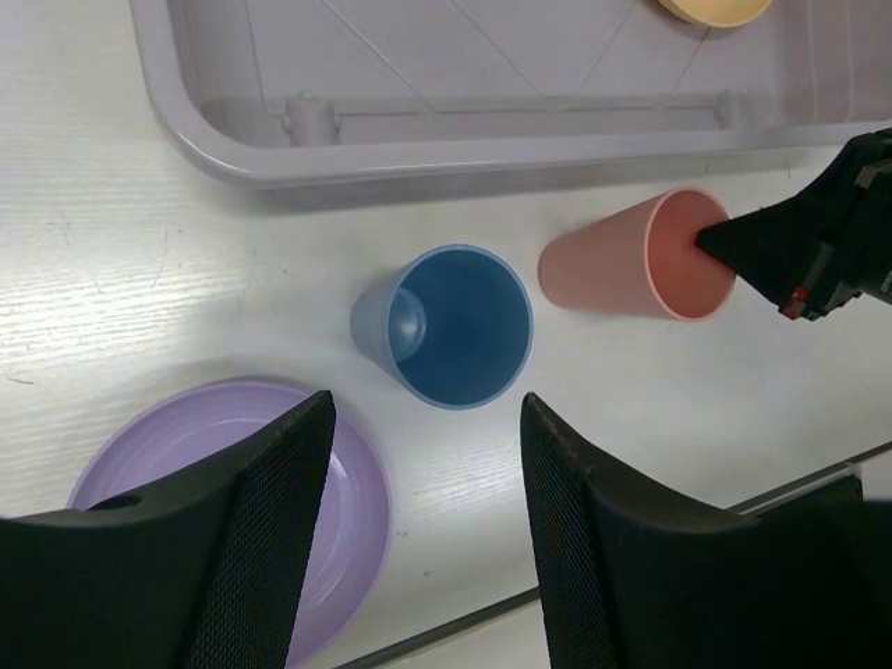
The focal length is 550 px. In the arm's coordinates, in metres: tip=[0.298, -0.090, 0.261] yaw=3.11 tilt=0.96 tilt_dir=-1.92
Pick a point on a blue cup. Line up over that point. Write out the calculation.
Blue cup: at (443, 324)
Where the gripper would land: (292, 367)
Error right in the image ≈ 0.102 m
Error up in the image ≈ 0.031 m
Image right, in the arm's axes = (cos(yaw), sin(yaw)) = (cos(3.11), sin(3.11)) = (-1.000, 0.032)
Image up, in the arm's axes = (-sin(yaw), cos(yaw)) = (-0.032, -1.000)
Move = error right × image right + error up × image up = 0.102 × (-1.000, 0.032) + 0.031 × (-0.032, -1.000) = (-0.103, -0.028) m
Goal = tip + move = (0.298, -0.090) + (-0.103, -0.028) = (0.195, -0.118) m
Length of the move = √((-0.103)² + (-0.028)²) = 0.107 m
Lined up to begin with (within 0.02 m)? 0.107 ≥ 0.02, so no
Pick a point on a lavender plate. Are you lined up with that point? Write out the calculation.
Lavender plate: at (212, 417)
Where the gripper would land: (292, 367)
Error right in the image ≈ -0.052 m
Error up in the image ≈ -0.031 m
Image right, in the arm's axes = (cos(yaw), sin(yaw)) = (cos(3.11), sin(3.11)) = (-1.000, 0.032)
Image up, in the arm's axes = (-sin(yaw), cos(yaw)) = (-0.032, -1.000)
Move = error right × image right + error up × image up = -0.052 × (-1.000, 0.032) + (-0.031) × (-0.032, -1.000) = (0.053, 0.029) m
Goal = tip + move = (0.298, -0.090) + (0.053, 0.029) = (0.351, -0.061) m
Length of the move = √(0.053² + 0.029²) = 0.060 m
Lined up (within 0.02 m)? 0.060 ≥ 0.02, so no
